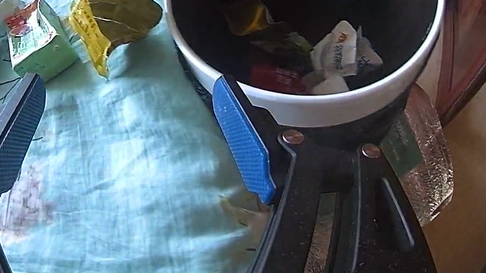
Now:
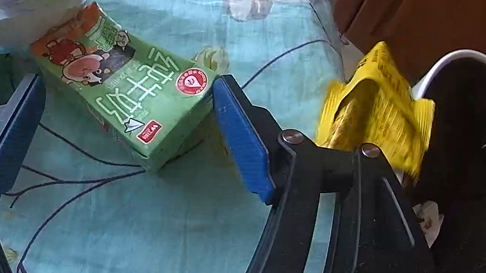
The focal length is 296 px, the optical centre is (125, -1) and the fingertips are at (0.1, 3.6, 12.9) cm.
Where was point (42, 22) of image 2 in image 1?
[3, 18]
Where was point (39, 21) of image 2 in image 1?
[2, 18]
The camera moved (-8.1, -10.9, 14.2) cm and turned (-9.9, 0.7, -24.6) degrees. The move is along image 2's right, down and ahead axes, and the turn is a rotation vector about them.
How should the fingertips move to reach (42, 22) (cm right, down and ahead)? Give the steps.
Match in image 1: (3, 18)
Lens distortion: too large to triangulate
Depth ≈ 14.5 cm
Right of the camera ≈ -4.2 cm
Down from the camera ≈ 1.2 cm
From the fingertips = (right, down, depth) - fingertips = (-4.2, 1.2, 14.5) - (0.1, 3.6, 12.9) = (-4.3, -2.4, 1.6) cm
Would the fingertips close on that exact spot? no
